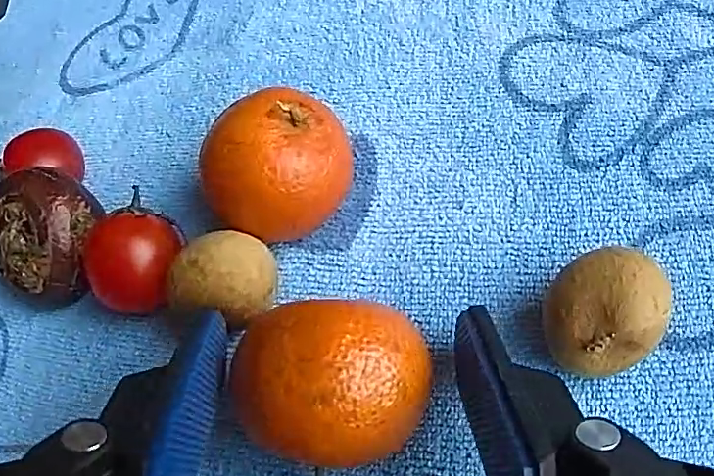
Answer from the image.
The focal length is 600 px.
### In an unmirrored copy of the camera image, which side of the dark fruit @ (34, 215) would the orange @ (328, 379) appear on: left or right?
right

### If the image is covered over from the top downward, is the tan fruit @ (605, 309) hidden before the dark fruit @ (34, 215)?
no

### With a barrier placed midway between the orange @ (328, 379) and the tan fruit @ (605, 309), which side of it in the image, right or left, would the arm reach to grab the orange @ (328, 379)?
left

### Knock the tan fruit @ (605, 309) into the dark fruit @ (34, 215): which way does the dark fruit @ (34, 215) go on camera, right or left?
left

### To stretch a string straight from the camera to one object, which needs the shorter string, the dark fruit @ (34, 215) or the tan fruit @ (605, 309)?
the tan fruit

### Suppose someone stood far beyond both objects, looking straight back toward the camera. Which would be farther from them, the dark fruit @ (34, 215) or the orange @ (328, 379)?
the orange

